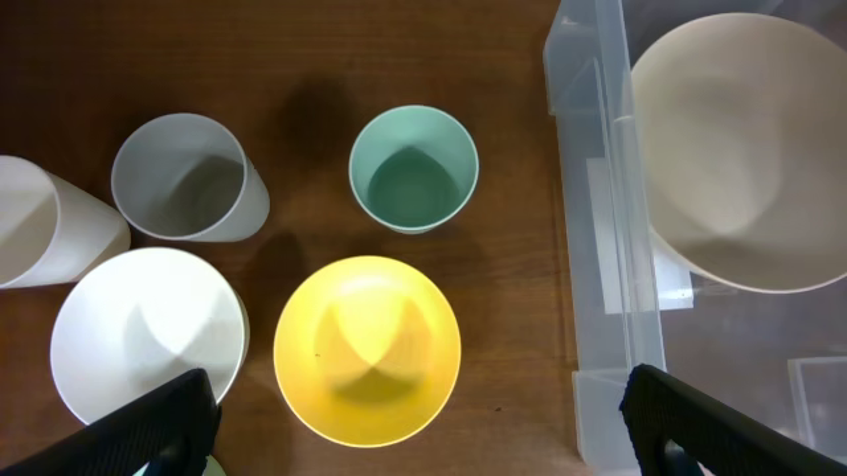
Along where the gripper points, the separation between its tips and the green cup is 9.9 in.
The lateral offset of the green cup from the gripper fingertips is 0.3 in left.
